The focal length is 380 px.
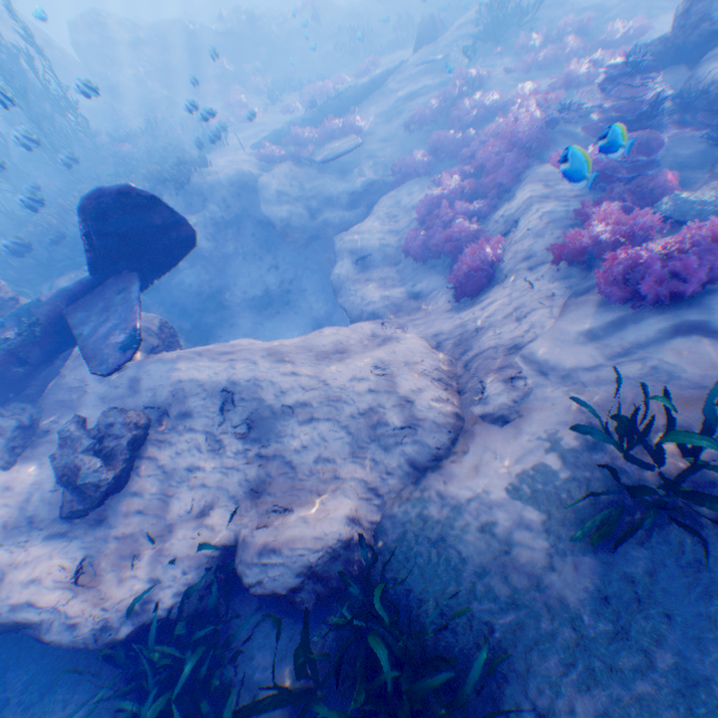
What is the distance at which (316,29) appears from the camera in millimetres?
25375

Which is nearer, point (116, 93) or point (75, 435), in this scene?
point (75, 435)

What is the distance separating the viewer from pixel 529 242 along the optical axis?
24.7ft

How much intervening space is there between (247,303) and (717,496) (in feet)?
50.9

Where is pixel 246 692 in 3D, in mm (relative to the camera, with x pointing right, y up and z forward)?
(-1275, -3773, 4210)

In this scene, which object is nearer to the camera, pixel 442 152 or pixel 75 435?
pixel 75 435

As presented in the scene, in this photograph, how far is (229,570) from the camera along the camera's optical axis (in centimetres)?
520

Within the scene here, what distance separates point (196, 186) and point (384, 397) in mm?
13723

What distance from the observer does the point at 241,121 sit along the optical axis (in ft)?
67.4

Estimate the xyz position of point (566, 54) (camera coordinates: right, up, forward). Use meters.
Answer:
(7.28, 10.65, 13.31)

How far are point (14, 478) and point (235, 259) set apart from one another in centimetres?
1136

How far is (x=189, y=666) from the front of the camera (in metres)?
4.18

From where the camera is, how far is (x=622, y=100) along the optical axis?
7.95 metres

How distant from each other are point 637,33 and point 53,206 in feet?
71.1

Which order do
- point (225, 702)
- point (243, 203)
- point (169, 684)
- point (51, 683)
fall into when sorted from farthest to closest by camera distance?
point (243, 203)
point (51, 683)
point (169, 684)
point (225, 702)

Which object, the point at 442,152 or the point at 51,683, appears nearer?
the point at 51,683

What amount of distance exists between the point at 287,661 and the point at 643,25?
19861 mm

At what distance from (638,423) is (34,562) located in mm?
7818

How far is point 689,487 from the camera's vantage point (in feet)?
12.0

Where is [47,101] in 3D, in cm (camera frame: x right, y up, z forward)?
(-1343, 1110, 1620)

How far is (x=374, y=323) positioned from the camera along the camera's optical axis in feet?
28.2

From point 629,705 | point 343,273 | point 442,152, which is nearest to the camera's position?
point 629,705

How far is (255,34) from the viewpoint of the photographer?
25.7m
